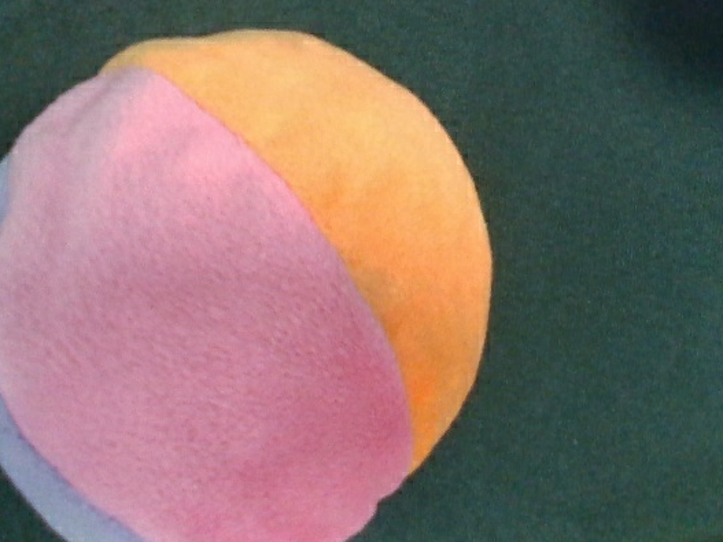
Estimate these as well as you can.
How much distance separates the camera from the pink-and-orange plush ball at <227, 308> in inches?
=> 5.2 inches
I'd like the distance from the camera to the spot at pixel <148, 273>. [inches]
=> 5.2 inches
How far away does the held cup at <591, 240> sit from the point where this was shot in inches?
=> No held cup in view, so I can't say.
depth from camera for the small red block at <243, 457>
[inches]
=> I can't answer that: there isn't a small red block in the photo.
